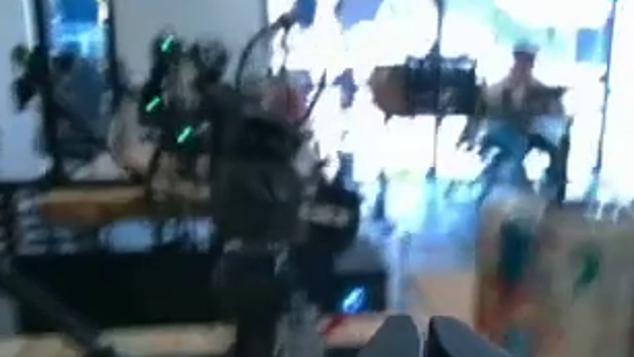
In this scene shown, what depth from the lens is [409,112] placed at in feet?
11.270

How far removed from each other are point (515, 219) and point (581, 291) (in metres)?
0.090

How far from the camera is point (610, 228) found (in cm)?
34.8

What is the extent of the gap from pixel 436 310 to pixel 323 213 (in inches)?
5.40

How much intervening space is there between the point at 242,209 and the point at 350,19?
2.883 meters

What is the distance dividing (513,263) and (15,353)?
0.626 metres

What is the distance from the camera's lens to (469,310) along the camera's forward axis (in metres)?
0.611

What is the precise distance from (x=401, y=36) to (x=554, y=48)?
827 millimetres

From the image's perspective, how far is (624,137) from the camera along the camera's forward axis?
3.612 metres

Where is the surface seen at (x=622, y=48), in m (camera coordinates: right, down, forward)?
(1.630, -0.692, 3.531)

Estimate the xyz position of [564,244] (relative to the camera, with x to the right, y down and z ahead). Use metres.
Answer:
(0.139, 0.037, 0.366)

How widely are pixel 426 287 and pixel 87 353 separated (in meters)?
0.391

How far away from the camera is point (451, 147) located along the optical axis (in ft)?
11.499

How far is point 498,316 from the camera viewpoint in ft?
1.511

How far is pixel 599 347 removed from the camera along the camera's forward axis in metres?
0.360

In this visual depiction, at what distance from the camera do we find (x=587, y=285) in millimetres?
357

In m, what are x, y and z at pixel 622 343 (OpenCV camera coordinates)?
(0.173, 0.093, 0.362)

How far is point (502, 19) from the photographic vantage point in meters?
3.435
